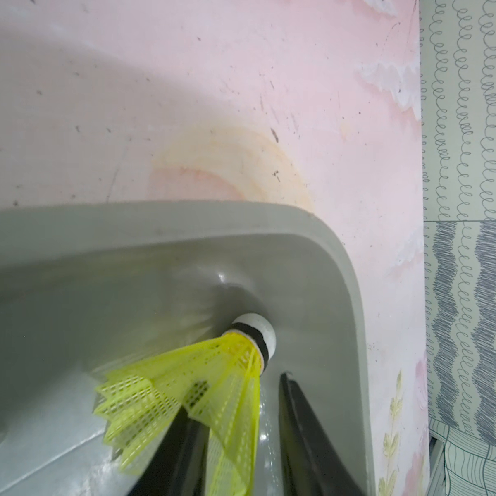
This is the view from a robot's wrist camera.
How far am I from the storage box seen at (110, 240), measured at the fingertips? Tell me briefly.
Close to 7.2 cm.
